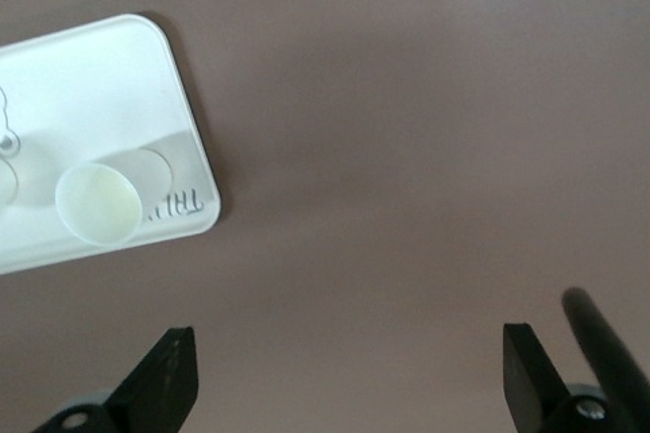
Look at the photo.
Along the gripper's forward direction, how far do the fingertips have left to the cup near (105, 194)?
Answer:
12.2 inches
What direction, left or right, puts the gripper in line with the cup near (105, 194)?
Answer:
left
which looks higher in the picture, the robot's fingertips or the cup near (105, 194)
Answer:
the cup near (105, 194)
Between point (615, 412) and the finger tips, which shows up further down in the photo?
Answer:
point (615, 412)
